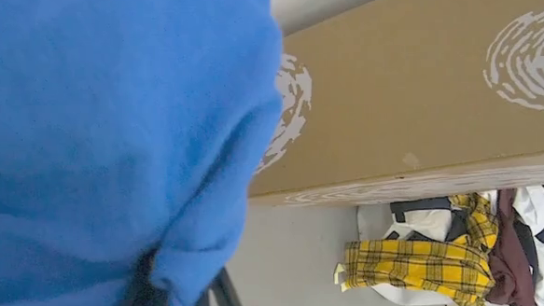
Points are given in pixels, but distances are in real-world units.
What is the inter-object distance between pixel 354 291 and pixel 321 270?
0.160m

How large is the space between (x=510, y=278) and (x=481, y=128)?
2.078ft

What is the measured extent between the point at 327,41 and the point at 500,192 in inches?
24.00

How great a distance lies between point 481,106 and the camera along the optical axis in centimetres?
58.9

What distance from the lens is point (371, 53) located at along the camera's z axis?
666 mm

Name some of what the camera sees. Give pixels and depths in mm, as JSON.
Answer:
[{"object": "brown cardboard panel", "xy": [522, 81], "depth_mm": 568}]

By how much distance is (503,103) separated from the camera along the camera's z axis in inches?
22.77

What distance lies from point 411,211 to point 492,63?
0.593m

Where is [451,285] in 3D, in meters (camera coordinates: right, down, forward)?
(0.374, 0.284, 1.038)

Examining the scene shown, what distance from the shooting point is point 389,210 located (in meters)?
1.175

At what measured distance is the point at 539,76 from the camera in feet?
1.835

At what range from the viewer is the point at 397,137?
2.112ft

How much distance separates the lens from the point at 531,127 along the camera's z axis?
563 mm

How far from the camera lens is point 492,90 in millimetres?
585

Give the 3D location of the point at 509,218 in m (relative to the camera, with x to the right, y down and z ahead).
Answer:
(0.507, 0.148, 1.099)
